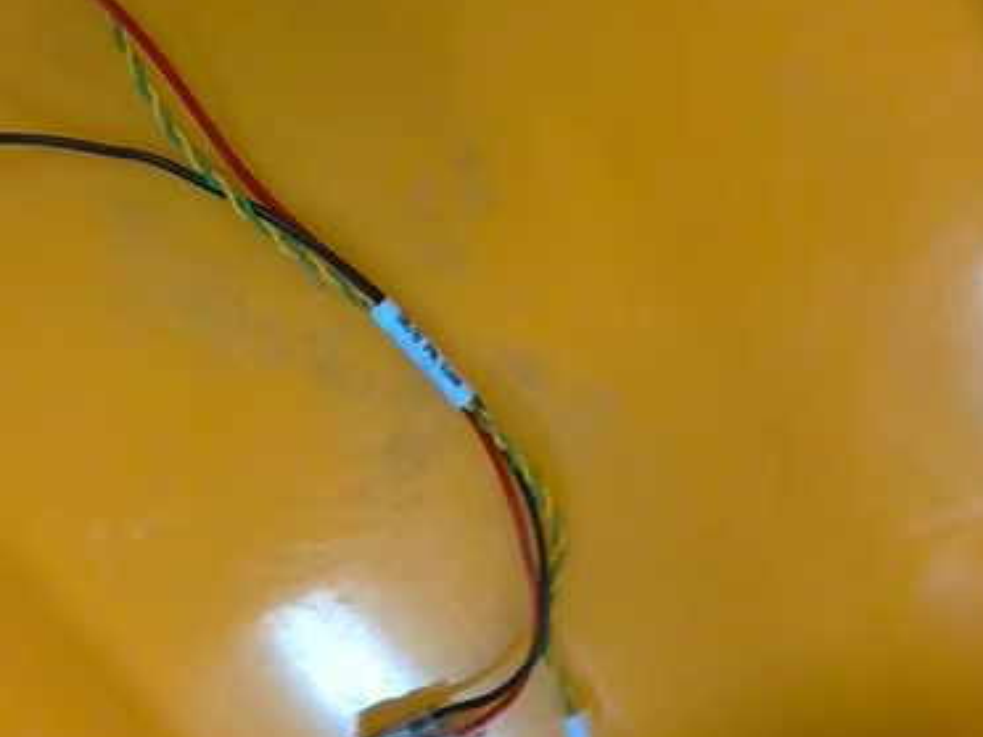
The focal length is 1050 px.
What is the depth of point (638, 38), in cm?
17.2
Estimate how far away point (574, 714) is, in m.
0.222
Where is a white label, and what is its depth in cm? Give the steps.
Pixel: (389, 318)
Edge pixels: (378, 305), (468, 401)
Size in pixels = sqrt((468 - 378)^2 + (401 - 305)^2) = 132 px
Physical size ≈ 2.5 cm
Depth = focal length * physical size / size in pixels = 1050 * 2.5 / 132 = 19.9 cm
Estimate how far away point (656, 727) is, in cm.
22.2
